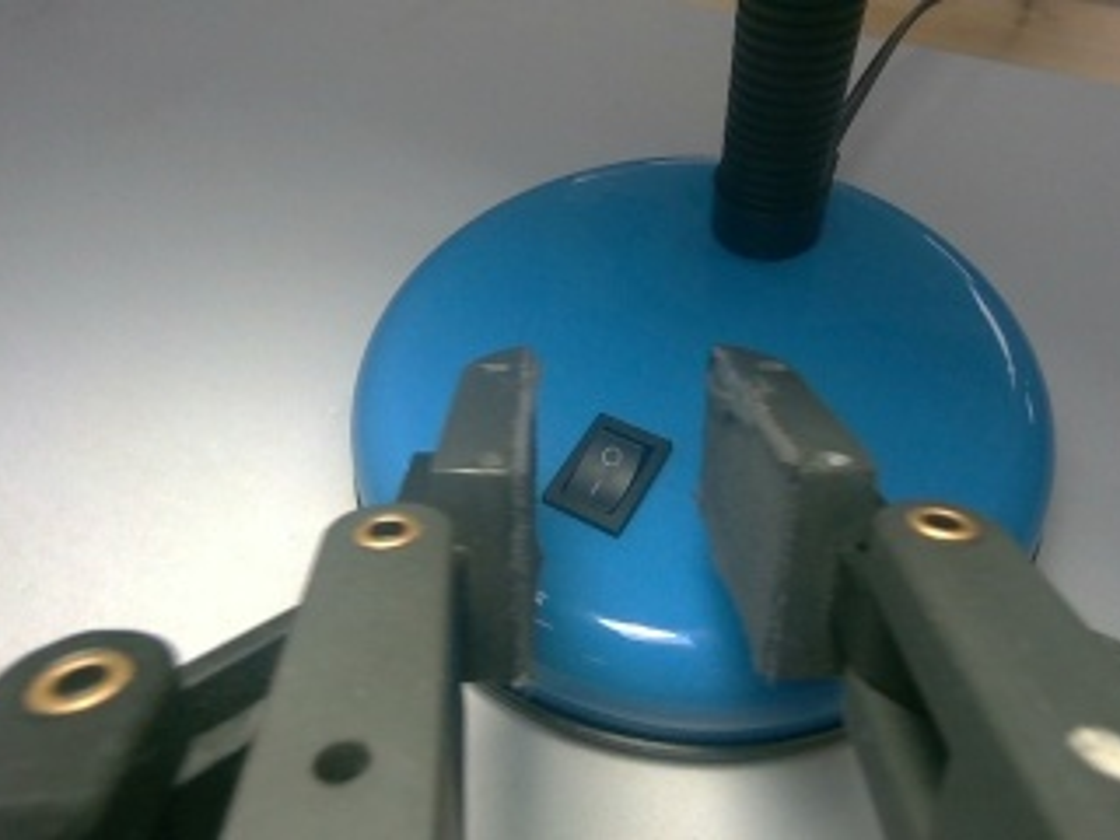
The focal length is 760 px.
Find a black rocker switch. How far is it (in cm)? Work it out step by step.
Location: (600, 484)
Edges: (574, 452), (643, 493)
Size in the image = √((643 - 574)² + (493 - 452)²) = 80 px
Real size ≈ 1.4 cm
Distance from the camera = focal length × real size / size in the image = 760 × 1.4 / 80 = 13.3 cm
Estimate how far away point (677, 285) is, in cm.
16.2
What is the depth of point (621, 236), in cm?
17.2
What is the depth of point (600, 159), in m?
0.228
